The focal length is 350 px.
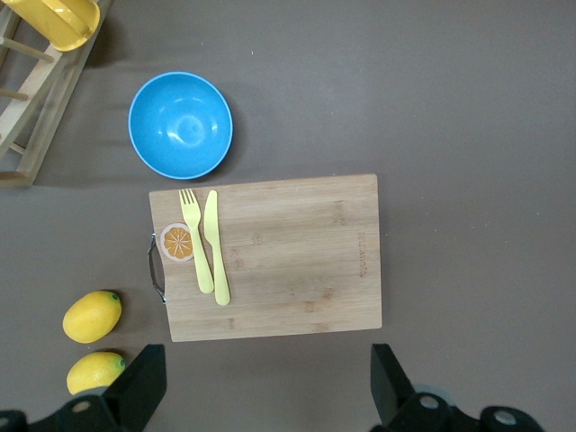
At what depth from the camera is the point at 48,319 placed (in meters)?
0.55

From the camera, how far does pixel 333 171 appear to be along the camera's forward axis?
0.51 metres

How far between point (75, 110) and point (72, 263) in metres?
0.23

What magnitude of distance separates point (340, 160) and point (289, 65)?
150 millimetres

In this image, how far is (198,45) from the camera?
478 millimetres

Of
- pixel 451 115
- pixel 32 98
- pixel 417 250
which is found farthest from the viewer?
pixel 417 250

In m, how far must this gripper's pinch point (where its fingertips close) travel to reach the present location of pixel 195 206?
0.37

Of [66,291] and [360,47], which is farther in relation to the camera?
[66,291]

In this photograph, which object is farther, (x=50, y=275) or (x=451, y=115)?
(x=50, y=275)

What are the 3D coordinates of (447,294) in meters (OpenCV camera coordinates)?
(0.244, 0.116, 0.539)

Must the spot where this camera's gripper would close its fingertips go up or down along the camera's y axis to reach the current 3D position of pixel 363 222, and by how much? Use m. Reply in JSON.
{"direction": "up", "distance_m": 0.058}

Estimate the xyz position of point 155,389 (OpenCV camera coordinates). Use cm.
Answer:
(-5.5, 6.8, 14.0)

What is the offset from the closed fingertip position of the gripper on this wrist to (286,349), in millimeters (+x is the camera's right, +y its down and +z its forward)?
(4, 145, 393)

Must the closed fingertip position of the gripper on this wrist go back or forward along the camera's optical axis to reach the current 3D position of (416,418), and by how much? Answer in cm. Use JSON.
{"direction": "back", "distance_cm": 6.9}

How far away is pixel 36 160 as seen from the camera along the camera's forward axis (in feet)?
1.62

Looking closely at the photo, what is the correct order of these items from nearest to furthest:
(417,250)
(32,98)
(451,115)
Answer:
1. (32,98)
2. (451,115)
3. (417,250)

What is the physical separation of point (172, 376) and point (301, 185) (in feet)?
1.23

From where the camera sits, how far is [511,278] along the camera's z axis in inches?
21.02

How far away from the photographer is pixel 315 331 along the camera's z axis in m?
0.54

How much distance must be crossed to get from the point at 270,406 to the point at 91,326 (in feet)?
1.01

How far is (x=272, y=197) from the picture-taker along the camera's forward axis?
50.1 cm

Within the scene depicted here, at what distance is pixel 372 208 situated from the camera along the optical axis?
50.2cm

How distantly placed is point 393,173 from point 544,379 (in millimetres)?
424

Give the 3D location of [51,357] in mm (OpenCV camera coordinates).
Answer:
(-389, 224, 562)

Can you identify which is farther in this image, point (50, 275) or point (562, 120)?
point (50, 275)

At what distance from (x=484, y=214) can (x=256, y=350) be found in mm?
408

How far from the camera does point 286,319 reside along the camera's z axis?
0.54 m
